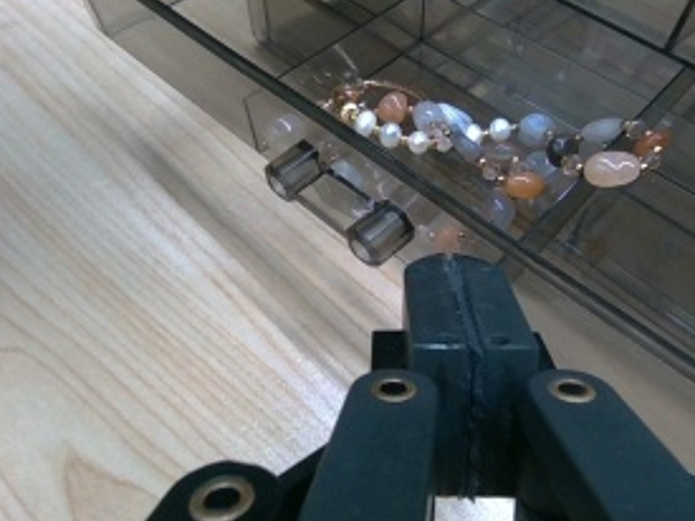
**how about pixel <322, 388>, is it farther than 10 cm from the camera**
yes

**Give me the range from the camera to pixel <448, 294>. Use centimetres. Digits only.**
9.1

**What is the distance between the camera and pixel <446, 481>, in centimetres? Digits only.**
7.7

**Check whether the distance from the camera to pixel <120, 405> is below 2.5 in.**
no

